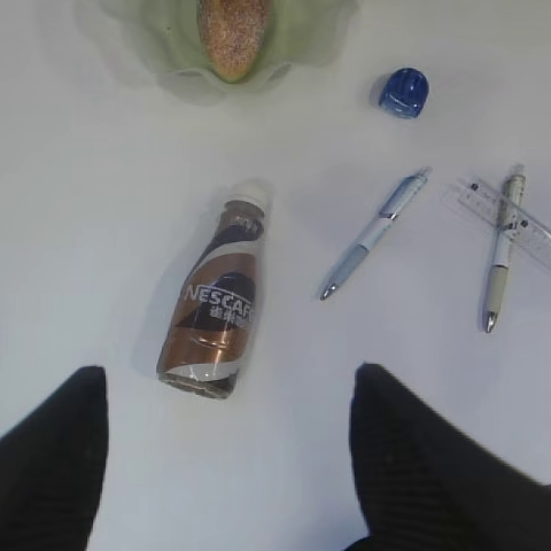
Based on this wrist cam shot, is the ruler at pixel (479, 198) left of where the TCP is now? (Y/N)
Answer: N
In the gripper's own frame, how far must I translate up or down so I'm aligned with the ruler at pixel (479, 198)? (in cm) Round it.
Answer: 5 cm down
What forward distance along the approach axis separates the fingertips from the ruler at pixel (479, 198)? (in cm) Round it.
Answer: 36 cm
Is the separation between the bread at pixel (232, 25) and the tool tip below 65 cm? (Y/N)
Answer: Y
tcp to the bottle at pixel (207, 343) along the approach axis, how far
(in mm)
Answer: 238 mm
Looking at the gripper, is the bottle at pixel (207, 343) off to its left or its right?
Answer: left
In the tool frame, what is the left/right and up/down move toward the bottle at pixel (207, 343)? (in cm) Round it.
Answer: 1 cm left, 12 cm down
